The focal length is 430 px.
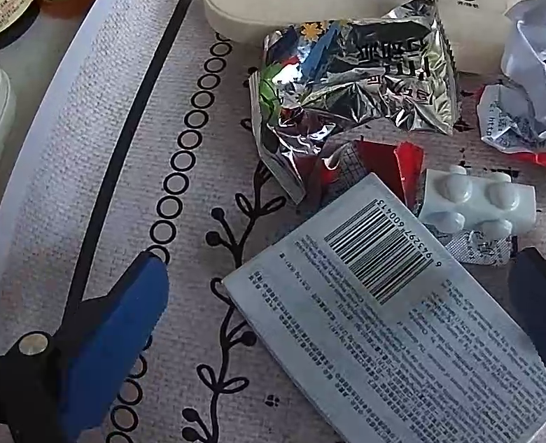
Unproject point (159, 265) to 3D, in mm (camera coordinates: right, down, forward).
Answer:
(-31, 13, 116)

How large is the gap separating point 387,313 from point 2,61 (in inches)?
10.10

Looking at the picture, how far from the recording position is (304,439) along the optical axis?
13.5cm

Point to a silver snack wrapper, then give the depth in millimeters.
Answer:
[358,85], 139 millimeters

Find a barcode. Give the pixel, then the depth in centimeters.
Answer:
(381, 249), 13.0 centimeters

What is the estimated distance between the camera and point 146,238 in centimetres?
16.8

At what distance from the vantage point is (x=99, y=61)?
0.593 feet

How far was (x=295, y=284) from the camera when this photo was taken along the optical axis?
5.17 inches

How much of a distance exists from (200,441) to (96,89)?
0.501 feet

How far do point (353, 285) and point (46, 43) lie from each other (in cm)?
22.3

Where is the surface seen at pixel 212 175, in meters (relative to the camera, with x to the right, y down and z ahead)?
(-0.025, -0.018, 0.175)

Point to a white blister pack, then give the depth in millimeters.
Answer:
(477, 204), 131 millimeters

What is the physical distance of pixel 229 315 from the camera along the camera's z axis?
154 mm

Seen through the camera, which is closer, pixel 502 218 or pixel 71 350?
pixel 71 350

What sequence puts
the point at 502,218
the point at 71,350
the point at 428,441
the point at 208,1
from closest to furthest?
the point at 71,350 → the point at 428,441 → the point at 502,218 → the point at 208,1

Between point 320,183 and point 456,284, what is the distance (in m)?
0.059

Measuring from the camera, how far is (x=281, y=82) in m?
0.153

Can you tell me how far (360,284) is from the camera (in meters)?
0.128

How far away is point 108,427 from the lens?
5.55 inches
